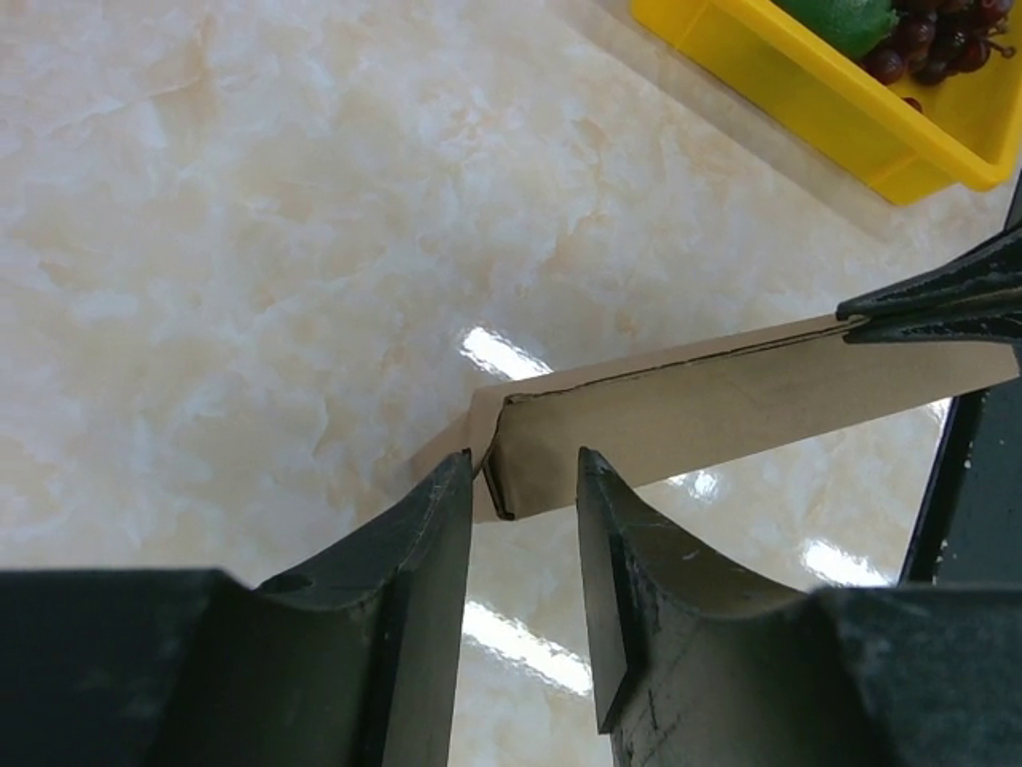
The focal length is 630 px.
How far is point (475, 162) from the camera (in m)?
0.328
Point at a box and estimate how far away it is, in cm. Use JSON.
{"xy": [703, 408], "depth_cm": 17.7}
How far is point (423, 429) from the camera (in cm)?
29.1
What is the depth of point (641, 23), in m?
0.376
